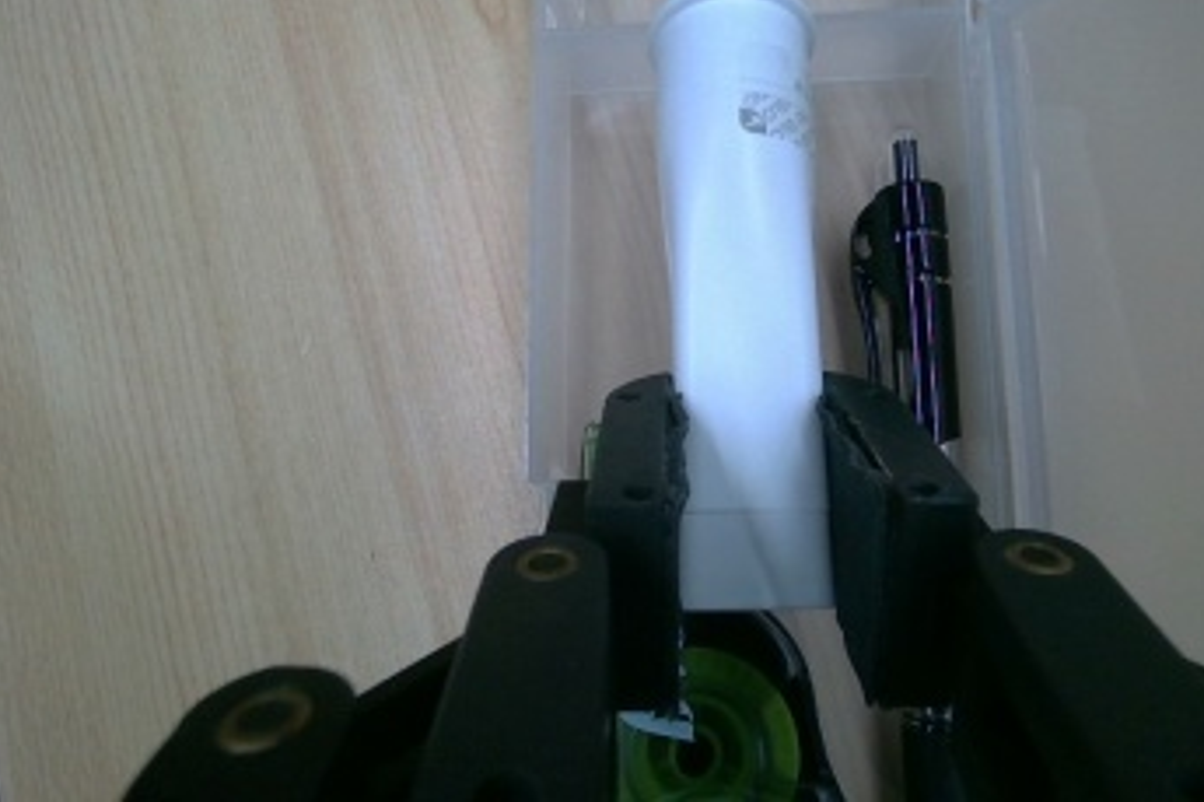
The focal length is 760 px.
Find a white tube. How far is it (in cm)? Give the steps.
Position in the image: (736, 260)
Opposite edges: (672, 297), (815, 291)
Apparent size = sqrt((815 - 672)^2 + (297 - 291)^2) = 143 px
Real size: about 1.7 cm
Distance from the camera = focal length * real size / apparent size = 760 * 1.7 / 143 = 9.0 cm
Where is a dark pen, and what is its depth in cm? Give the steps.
Position in the image: (915, 292)
Opposite edges: (856, 297), (950, 290)
Apparent size = sqrt((950 - 856)^2 + (297 - 290)^2) = 94 px
Real size: about 1.5 cm
Distance from the camera = focal length * real size / apparent size = 760 * 1.5 / 94 = 12.1 cm
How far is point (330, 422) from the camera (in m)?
0.14
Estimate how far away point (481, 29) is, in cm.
14.8
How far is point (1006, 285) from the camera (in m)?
0.14
